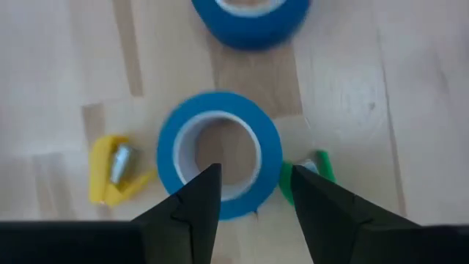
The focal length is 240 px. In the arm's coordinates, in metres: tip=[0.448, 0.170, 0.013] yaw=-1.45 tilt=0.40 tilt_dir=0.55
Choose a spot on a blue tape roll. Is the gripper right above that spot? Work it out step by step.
Blue tape roll: pixel (219, 149)
Spot straight below the gripper: (258, 173)
Error right in the image ≈ -0.024 m
Error up in the image ≈ 0.009 m
Image right, in the arm's axes = (cos(yaw), sin(yaw)) = (cos(-1.45), sin(-1.45)) = (0.121, -0.993)
Image up, in the arm's axes = (-sin(yaw), cos(yaw)) = (0.993, 0.121)
Move = error right × image right + error up × image up = -0.024 × (0.121, -0.993) + 0.009 × (0.993, 0.121) = (0.006, 0.025) m
Goal = tip + move = (0.448, 0.170) + (0.006, 0.025) = (0.454, 0.195) m
Distance to move = √(0.006² + 0.025²) = 0.026 m
Lined up (within 0.02 m)? 0.026 ≥ 0.02, so no
